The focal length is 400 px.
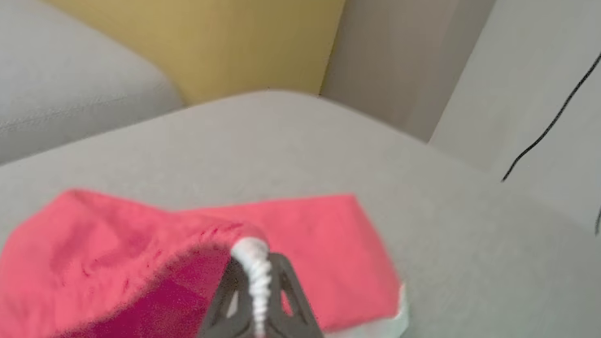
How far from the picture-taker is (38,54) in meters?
0.56

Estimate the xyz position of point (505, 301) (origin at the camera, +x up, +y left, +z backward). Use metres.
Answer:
(-0.106, -0.163, -0.319)

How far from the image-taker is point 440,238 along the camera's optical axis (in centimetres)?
36.8

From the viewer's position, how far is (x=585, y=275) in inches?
15.04

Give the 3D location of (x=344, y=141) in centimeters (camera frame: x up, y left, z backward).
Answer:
(3.1, -5.1, -49.5)

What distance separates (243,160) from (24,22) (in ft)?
1.75

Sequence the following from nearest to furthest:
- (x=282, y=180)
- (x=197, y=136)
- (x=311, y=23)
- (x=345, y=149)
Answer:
(x=282, y=180)
(x=197, y=136)
(x=345, y=149)
(x=311, y=23)

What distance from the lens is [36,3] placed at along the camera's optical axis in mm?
736

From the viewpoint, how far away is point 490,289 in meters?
0.33

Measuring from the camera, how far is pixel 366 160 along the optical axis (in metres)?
0.47

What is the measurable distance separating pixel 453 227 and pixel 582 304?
0.398 ft

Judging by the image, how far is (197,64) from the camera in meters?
0.62

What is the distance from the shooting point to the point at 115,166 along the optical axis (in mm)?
345

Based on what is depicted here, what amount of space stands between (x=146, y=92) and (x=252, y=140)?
24.5cm

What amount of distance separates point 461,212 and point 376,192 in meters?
0.09

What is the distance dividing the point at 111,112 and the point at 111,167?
23.3cm

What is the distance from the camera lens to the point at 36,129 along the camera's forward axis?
0.45 metres

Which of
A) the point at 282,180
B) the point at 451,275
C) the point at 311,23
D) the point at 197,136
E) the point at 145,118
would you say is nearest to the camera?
the point at 451,275

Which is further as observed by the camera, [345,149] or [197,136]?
[345,149]

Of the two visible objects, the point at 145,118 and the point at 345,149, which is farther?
the point at 145,118

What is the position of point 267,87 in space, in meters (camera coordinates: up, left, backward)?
(0.145, 0.060, -0.744)

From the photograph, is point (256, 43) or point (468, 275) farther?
point (256, 43)
